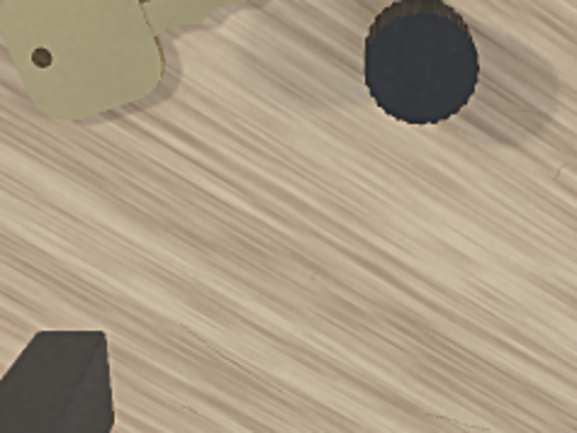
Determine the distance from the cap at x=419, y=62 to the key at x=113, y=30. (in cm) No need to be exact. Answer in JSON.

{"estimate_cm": 6}

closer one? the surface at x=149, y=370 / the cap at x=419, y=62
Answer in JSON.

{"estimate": "cap at x=419, y=62"}

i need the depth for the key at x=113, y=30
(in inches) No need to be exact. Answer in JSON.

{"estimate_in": 9}

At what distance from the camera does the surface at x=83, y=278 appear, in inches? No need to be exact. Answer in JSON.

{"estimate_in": 9}

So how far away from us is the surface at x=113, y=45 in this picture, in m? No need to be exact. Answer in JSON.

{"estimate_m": 0.22}

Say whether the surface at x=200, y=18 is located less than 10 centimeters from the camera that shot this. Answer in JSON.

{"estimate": false}

